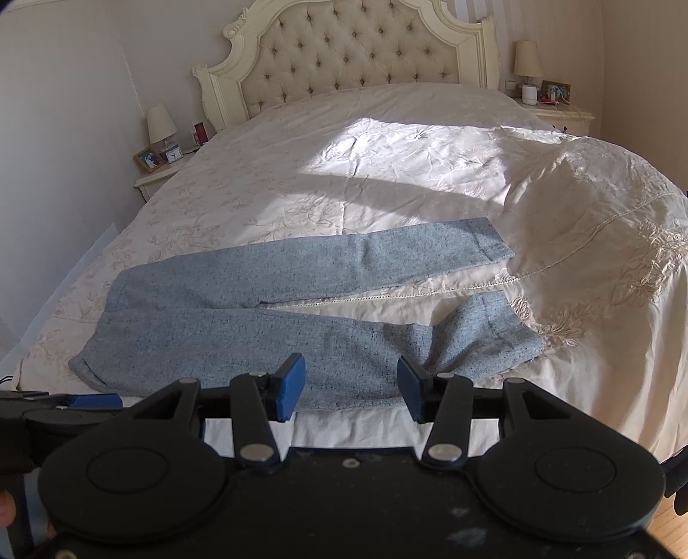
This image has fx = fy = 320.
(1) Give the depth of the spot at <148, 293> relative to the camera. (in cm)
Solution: The spot at <148, 293> sits about 60.3 cm away.
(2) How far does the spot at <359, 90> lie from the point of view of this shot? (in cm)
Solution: Estimated at 156.8 cm.
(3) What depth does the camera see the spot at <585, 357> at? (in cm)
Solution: Its depth is about 33.6 cm.
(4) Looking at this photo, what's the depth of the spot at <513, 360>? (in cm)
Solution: That's 35.9 cm.
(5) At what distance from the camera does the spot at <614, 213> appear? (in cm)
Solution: Somewhere near 39.8 cm.
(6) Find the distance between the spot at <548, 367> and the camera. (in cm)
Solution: Its depth is about 35.0 cm.
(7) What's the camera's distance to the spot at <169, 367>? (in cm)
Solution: The depth is 45.4 cm.
